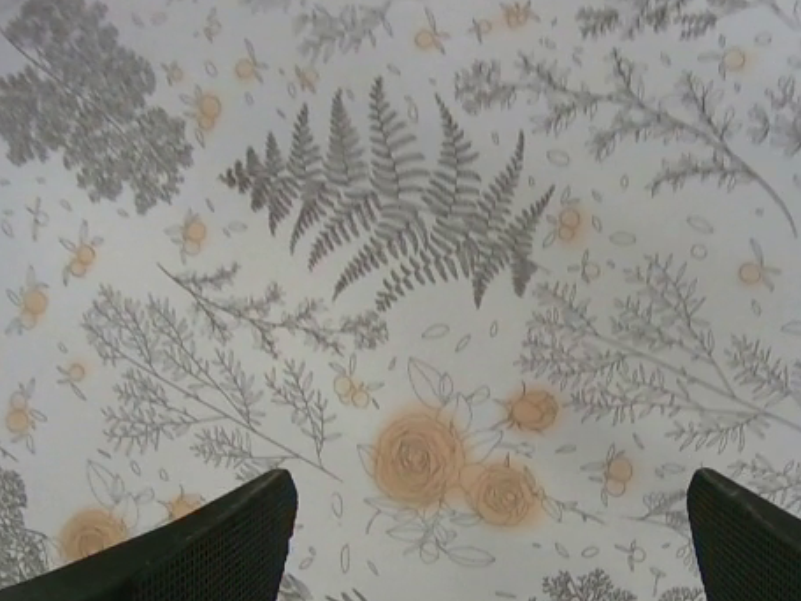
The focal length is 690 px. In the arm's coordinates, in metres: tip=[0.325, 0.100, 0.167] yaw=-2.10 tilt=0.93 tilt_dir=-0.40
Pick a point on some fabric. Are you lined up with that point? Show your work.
Fabric: pixel (489, 248)
Spot straight below the gripper: (554, 457)
Offset right in the image ≈ -0.028 m
Offset up in the image ≈ 0.091 m
Image right, in the arm's axes = (cos(yaw), sin(yaw)) = (cos(-2.10), sin(-2.10)) = (-0.505, -0.863)
Image up, in the arm's axes = (-sin(yaw), cos(yaw)) = (0.863, -0.505)
Move = offset right × image right + offset up × image up = -0.028 × (-0.505, -0.863) + 0.091 × (0.863, -0.505) = (0.093, -0.022) m
New position = tip + move = (0.325, 0.100) + (0.093, -0.022) = (0.418, 0.078) m
Length of the move = √(0.093² + (-0.022)²) = 0.096 m
Lined up (within 0.02 m)? 0.096 ≥ 0.02, so no
